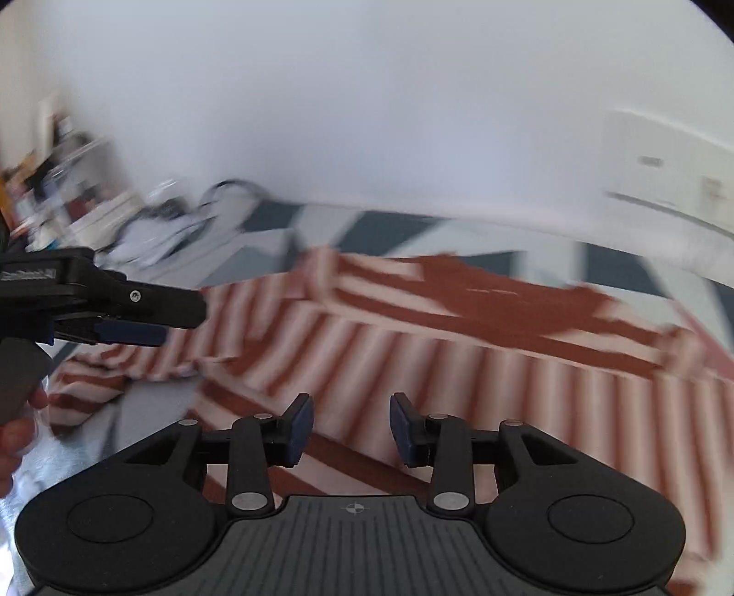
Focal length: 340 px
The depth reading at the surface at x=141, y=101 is 47 centimetres.
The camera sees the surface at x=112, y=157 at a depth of 59 centimetres.
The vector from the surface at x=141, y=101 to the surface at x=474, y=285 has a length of 68 centimetres.
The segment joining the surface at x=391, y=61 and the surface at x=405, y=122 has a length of 8 centimetres.
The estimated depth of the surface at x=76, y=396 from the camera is 27 centimetres.
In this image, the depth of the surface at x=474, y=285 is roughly 29 centimetres.
